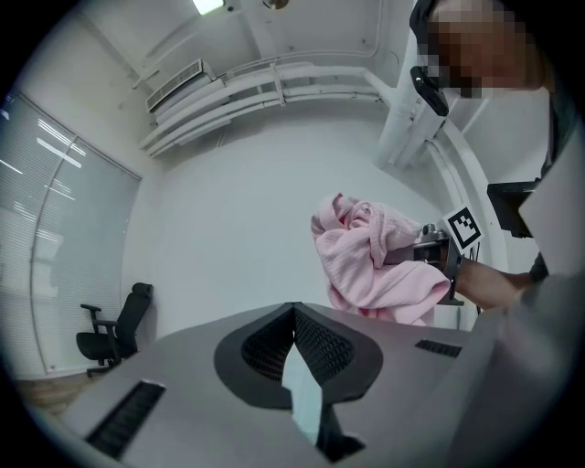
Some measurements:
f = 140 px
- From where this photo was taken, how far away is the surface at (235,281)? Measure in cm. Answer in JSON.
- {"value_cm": 93.9}
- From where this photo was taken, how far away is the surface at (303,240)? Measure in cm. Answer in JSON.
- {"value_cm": 92.6}
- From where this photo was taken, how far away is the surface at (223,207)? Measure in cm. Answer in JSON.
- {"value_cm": 110.7}
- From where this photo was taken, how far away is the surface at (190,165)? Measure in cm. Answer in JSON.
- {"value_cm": 137.4}
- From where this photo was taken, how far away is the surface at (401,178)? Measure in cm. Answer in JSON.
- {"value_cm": 91.3}
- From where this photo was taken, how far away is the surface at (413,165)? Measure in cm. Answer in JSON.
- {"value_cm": 92.3}
